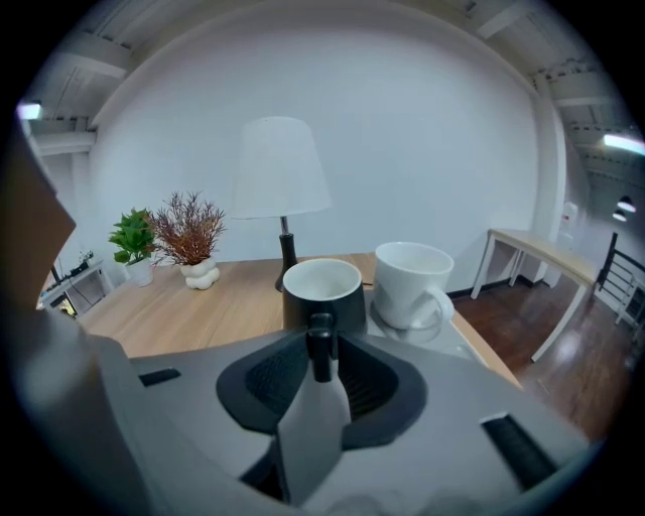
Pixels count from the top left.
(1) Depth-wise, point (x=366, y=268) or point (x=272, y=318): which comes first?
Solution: Point (x=272, y=318).
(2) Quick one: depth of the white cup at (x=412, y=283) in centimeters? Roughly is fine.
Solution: 12 centimetres.
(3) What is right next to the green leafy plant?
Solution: A reddish-brown twiggy plant in a white pot
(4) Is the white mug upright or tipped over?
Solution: Upright
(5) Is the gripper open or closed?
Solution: The gripper looks closed, or nearly so, around the dark cup's handle.
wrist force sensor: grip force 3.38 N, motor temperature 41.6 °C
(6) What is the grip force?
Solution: 3.38 N
